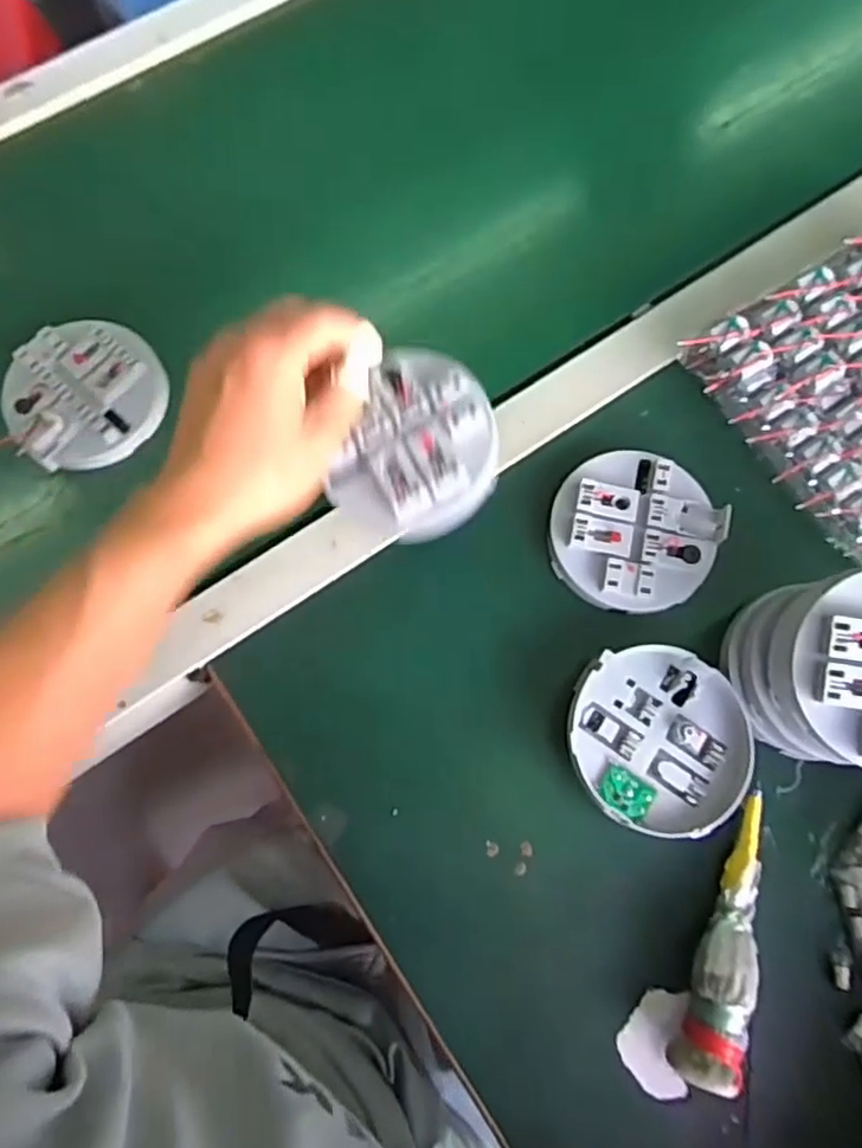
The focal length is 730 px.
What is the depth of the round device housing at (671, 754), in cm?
43.0
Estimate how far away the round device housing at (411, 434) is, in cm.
41.4
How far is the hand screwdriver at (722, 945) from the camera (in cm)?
40.0
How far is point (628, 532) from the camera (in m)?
0.46
